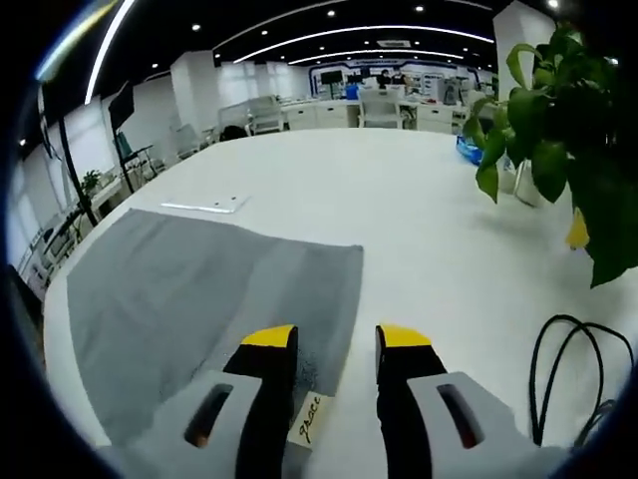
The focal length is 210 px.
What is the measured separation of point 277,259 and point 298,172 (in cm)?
24.0

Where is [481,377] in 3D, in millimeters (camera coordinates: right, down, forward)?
(107, 101, 92)

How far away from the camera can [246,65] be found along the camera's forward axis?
4.256 metres

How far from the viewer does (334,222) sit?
253 millimetres

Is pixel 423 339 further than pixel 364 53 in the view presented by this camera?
No

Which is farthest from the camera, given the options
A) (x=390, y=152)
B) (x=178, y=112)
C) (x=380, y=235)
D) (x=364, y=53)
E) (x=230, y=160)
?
(x=364, y=53)

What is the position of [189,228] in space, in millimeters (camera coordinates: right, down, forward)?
(-222, -9, 284)

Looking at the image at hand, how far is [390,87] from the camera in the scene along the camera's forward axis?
2313mm

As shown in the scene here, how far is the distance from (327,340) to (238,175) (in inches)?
16.72

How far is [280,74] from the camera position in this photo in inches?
195.48

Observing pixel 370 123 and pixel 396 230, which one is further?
pixel 370 123

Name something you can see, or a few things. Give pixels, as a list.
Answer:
- plant (558,120)
- white tag (309,421)

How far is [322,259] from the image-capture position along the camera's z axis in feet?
0.673

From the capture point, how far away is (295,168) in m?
0.421

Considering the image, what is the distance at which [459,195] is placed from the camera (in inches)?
11.00

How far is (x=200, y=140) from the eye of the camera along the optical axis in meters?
2.885

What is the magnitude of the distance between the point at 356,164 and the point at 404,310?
323 millimetres

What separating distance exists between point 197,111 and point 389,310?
4602 millimetres
